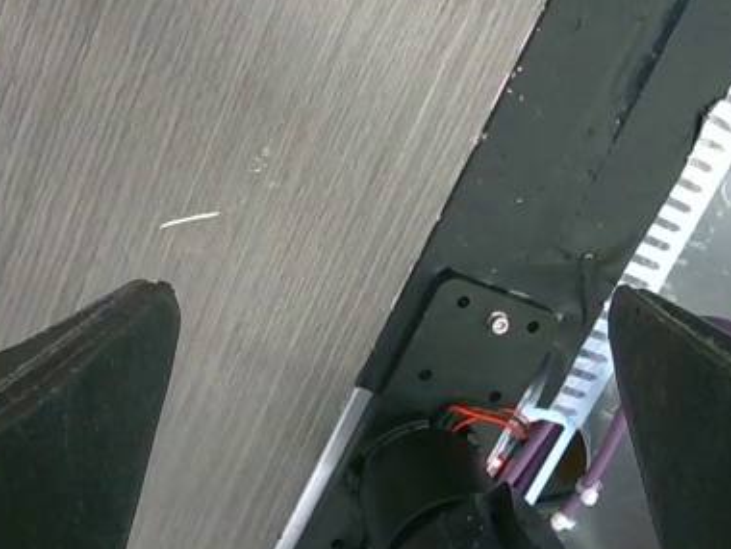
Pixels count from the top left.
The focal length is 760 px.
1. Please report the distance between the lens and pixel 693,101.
Maybe 0.340 m.
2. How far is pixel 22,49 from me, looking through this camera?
The depth is 0.276 m.
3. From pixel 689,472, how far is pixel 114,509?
The distance is about 0.088 m.
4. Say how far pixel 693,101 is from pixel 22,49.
roughly 0.287 m
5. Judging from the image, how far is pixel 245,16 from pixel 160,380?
I'd say 0.186 m.
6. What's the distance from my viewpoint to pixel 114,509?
Its depth is about 0.124 m.
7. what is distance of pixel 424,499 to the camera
I'd estimate 0.324 m.
